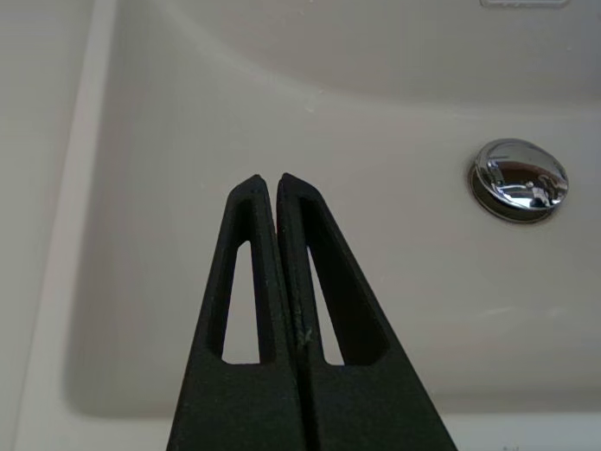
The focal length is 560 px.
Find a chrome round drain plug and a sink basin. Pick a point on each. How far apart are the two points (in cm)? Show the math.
Chrome round drain plug: at (515, 174), depth: about 43.4 cm
Sink basin: at (327, 46), depth: about 45.0 cm
Gap in the image plane: about 17.7 cm
Depth gap = 45.0 - 43.4 = 1.6 cm
Straight-line distance = sqrt(gap in the image plane^2 + depth gap^2) = sqrt(17.7^2 + 1.6^2) = 17.8 cm
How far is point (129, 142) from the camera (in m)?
0.327
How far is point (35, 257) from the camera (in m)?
0.348
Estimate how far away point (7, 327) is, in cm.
32.7
